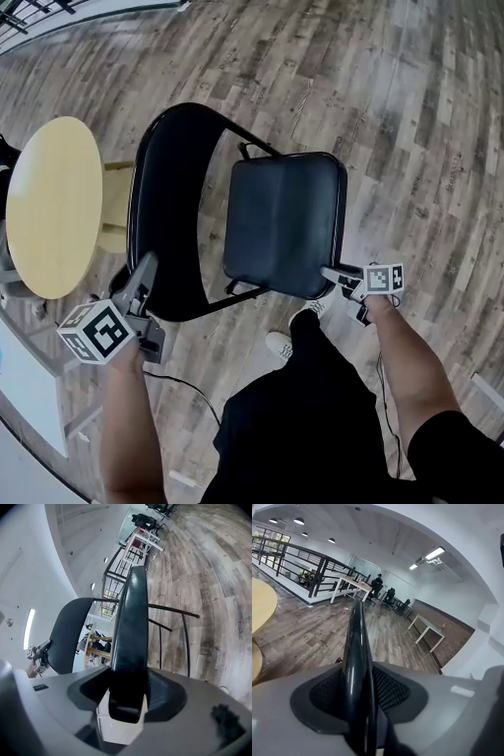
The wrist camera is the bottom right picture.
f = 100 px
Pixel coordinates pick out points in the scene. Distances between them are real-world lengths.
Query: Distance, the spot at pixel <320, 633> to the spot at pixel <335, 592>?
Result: About 1257 mm.
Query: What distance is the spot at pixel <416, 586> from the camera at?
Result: About 5586 mm.
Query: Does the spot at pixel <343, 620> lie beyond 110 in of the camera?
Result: No.
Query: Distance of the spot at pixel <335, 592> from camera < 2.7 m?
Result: Yes.
